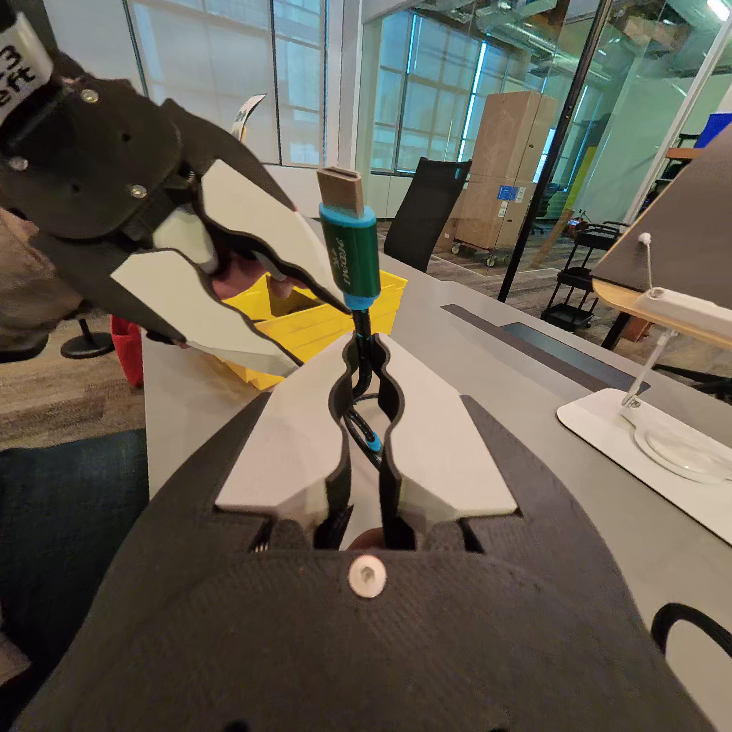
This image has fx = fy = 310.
How big is the depth gap between the spot at (532, 80) and the spot at (712, 165)? Report lengths in meters. Answer: 4.47 m
depth from camera for the spot at (661, 474)
Report lengths in meters. Answer: 0.34 m
What's the depth of the spot at (686, 228) in this frame? Report lengths in meters. Answer: 0.34 m
Estimate how far from the lens the spot at (708, 353) is. Report lengths in meters. Answer: 2.28 m
For my depth test, please say which of the spot at (464, 261) and the spot at (408, 130) is the farther object. Answer: the spot at (408, 130)
